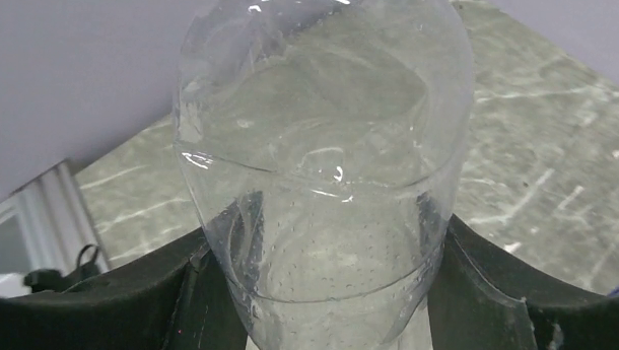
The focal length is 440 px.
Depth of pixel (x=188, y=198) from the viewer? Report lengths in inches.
25.9 in or so.
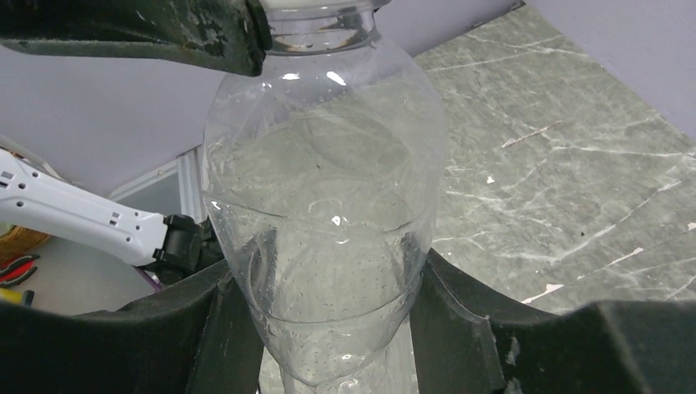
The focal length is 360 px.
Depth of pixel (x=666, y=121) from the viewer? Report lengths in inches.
20.7 in or so.
